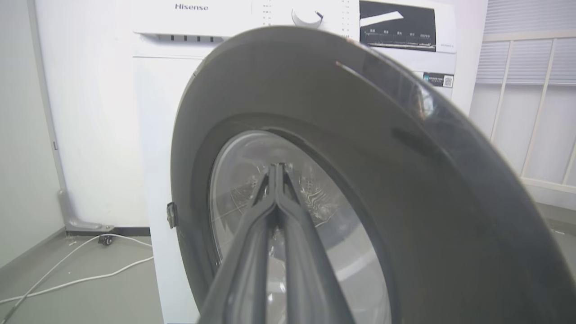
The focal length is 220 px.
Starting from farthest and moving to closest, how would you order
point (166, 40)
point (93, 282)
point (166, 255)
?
point (93, 282) → point (166, 255) → point (166, 40)

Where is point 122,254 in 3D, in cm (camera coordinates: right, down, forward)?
(-73.5, 44.3, 96.7)

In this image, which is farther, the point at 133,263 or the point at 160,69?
the point at 133,263

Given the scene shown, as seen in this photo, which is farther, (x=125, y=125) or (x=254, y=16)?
(x=125, y=125)

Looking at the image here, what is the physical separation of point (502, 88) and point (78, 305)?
8.227 feet

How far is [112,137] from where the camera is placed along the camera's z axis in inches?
37.59

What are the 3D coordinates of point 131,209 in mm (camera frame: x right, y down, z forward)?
(-755, 262, 1061)

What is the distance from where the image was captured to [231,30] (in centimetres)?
37.6

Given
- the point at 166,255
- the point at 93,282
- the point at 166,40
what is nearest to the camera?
the point at 166,40

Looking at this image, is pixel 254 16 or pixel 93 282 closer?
pixel 254 16

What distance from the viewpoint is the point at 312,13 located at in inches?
14.70

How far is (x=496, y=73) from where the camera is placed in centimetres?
147.4

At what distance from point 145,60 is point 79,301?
2.916ft

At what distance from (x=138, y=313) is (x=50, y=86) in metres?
0.96

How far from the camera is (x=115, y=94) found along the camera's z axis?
35.64 inches

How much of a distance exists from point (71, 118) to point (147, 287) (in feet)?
2.54

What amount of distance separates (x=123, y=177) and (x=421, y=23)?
123.4cm

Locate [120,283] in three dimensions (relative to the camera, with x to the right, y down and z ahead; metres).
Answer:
(-0.628, 0.485, 0.810)

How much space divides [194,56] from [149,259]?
0.93m

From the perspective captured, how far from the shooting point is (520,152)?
4.717 ft

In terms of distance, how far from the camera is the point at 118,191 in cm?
103.1

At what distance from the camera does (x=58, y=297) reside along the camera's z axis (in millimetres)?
724

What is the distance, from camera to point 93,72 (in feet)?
2.86
